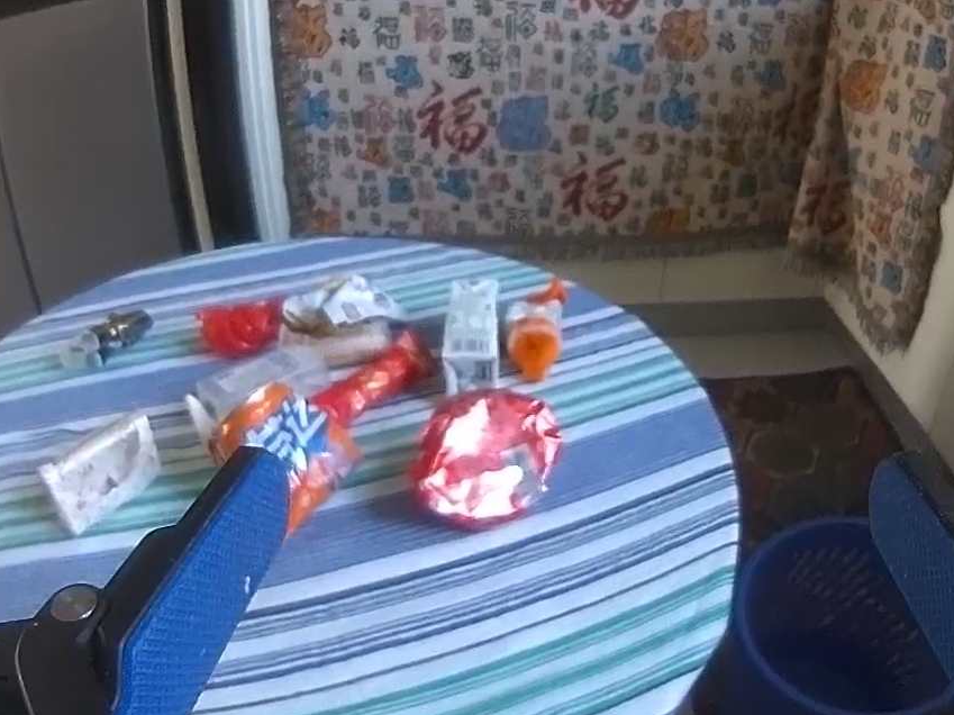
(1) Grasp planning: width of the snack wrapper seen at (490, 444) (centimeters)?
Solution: 7.8
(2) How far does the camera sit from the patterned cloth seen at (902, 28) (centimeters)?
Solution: 95.6
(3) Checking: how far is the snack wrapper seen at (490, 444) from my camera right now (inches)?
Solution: 15.7
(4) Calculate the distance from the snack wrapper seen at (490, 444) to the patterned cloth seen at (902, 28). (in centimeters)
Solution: 91.9
